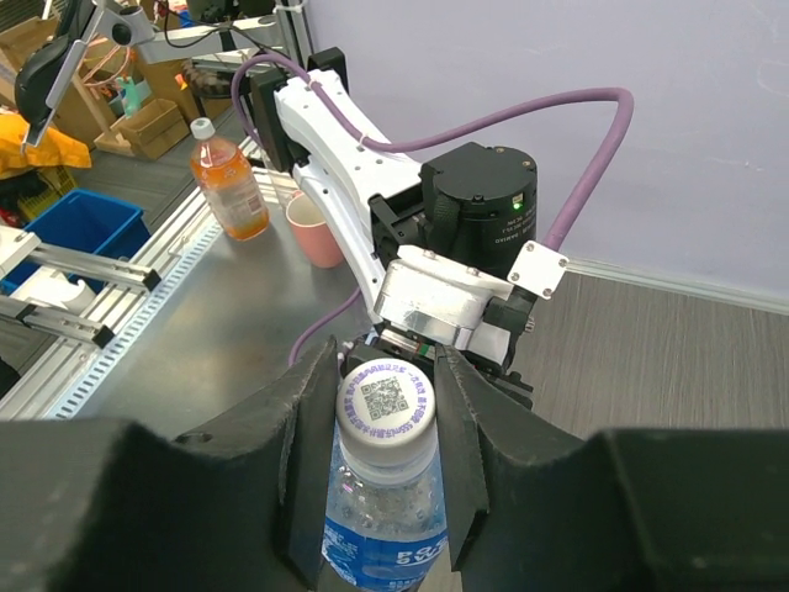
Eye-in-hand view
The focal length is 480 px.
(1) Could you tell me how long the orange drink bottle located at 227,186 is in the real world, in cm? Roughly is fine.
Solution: about 20 centimetres
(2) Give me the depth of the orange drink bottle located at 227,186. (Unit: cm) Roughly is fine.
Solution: about 74 centimetres
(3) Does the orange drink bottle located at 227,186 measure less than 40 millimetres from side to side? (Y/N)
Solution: N
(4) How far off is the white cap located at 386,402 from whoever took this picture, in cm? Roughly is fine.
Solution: about 14 centimetres
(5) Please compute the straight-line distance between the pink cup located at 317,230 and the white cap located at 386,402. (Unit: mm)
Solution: about 585 millimetres
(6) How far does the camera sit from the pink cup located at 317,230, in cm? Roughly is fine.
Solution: about 70 centimetres
